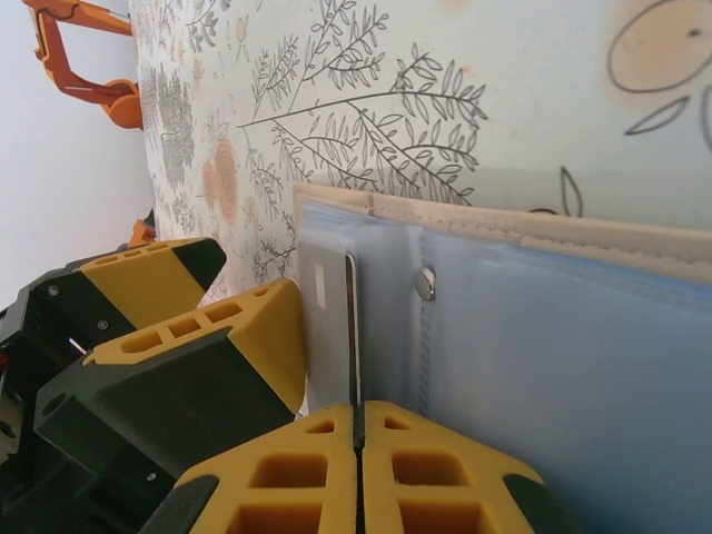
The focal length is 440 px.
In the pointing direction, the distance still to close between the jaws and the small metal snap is 1.5 centimeters.
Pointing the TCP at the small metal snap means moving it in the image up.
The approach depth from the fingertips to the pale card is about 2.7 centimeters.
